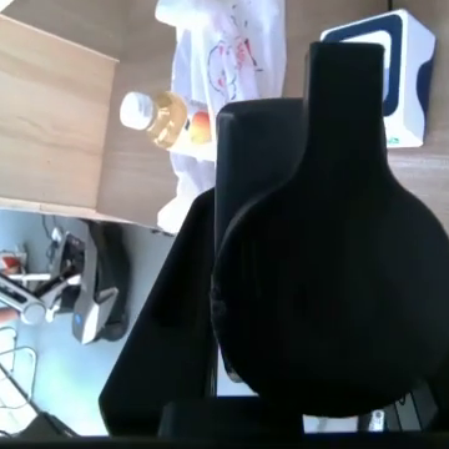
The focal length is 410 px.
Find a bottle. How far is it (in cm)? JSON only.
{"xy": [167, 116], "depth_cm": 47.0}
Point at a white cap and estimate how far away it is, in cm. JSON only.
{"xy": [137, 110], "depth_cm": 45.3}
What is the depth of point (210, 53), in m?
0.468
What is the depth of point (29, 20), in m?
0.720
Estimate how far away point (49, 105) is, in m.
0.785
